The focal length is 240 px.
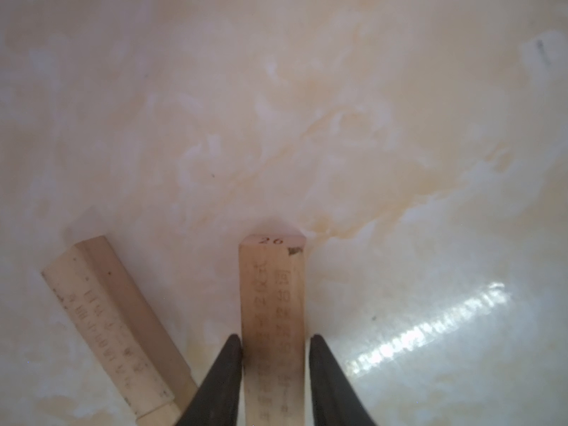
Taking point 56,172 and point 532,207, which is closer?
point 532,207

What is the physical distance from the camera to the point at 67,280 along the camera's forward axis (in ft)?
0.32

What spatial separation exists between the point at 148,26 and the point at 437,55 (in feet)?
0.34

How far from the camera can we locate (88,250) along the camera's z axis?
0.324ft

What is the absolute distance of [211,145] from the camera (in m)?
0.09

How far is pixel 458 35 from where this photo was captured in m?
0.08

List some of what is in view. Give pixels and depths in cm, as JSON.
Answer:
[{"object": "wood block", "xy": [272, 291], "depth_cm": 8.3}]

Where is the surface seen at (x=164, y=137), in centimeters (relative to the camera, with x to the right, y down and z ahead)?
(-4.9, -2.9, 9.6)

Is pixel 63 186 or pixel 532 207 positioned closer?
pixel 532 207

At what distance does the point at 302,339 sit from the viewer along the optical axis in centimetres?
8.5

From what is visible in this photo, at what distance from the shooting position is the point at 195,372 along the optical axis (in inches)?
4.47

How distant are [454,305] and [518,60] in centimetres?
8.0

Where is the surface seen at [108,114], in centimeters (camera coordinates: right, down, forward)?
(-7.4, -3.9, 9.8)

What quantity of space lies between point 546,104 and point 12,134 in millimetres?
211

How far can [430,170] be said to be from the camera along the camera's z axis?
0.09 metres

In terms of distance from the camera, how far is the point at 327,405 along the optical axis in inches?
2.58

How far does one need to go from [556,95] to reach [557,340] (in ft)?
0.26
